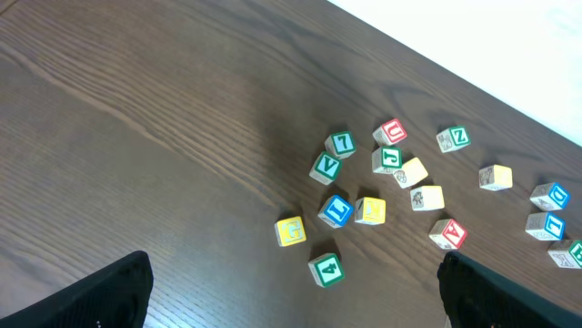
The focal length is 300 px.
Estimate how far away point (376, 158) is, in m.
0.417
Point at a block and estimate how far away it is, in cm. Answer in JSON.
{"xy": [550, 196], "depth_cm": 43.3}
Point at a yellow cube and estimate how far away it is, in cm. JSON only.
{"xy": [370, 214], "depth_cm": 37.7}
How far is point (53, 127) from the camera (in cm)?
36.6
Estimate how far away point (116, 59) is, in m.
0.405
